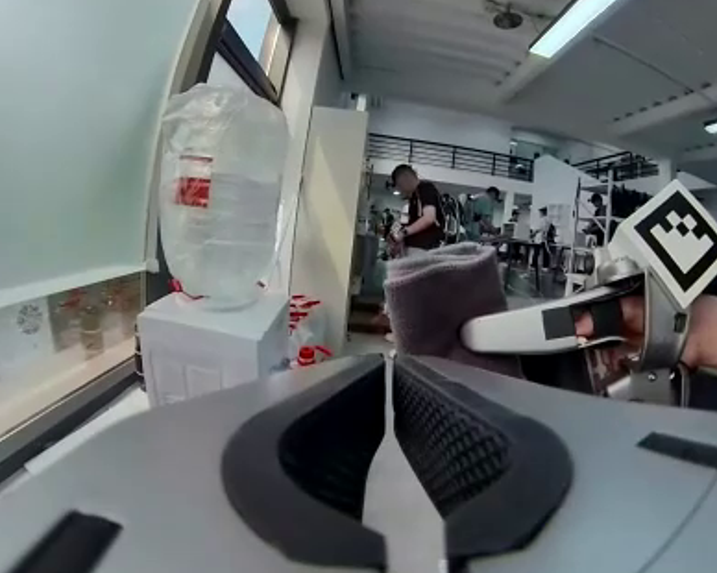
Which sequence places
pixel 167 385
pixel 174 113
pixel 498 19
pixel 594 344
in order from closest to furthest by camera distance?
pixel 594 344 → pixel 174 113 → pixel 167 385 → pixel 498 19

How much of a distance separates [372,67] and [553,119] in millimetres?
2428

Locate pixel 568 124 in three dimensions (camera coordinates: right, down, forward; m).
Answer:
(2.738, -1.975, 2.619)

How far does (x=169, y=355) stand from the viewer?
549 mm

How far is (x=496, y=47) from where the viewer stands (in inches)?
70.23

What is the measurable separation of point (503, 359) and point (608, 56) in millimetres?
3216

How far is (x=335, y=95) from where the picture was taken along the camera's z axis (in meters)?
2.39

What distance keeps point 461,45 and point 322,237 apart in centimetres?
225.3

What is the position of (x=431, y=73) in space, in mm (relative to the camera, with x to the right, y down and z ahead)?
(798, -2365, 2458)

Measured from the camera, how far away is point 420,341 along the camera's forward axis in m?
0.19

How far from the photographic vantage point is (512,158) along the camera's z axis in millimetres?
3276

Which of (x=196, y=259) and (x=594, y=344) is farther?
(x=196, y=259)

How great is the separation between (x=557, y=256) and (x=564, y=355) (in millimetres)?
4205

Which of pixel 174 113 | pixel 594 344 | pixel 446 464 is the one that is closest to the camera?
pixel 446 464

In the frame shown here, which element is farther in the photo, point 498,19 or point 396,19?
point 396,19

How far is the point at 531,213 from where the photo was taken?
3.45 meters

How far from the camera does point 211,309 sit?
0.60 metres

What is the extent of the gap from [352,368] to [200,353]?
1.826 ft

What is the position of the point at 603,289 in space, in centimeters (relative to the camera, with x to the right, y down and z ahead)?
(15.4, 1.0, 14.3)

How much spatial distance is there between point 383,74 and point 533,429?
3.54m

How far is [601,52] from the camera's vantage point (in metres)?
1.37

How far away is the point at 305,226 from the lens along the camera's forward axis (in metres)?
1.92

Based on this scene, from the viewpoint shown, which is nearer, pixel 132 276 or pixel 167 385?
pixel 167 385
